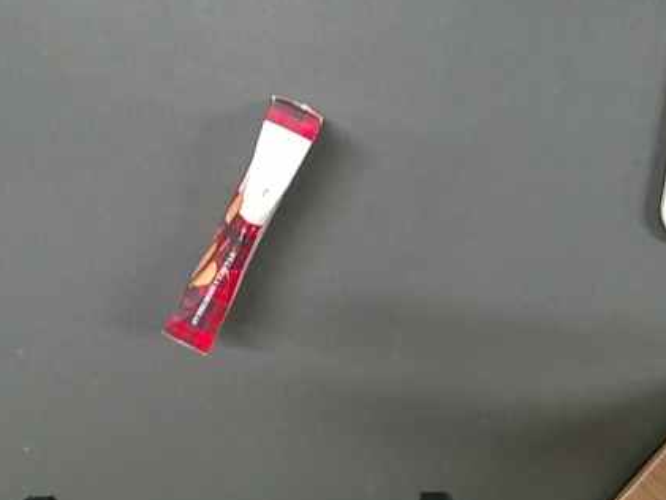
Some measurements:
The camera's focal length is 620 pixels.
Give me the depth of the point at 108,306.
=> approx. 59.3 centimeters
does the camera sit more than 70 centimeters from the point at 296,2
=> no
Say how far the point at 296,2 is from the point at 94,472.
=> approx. 51.3 centimeters
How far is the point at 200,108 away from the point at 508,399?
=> approx. 40.3 centimeters
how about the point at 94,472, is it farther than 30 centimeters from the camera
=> yes
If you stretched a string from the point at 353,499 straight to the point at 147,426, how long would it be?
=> approx. 23.0 centimeters
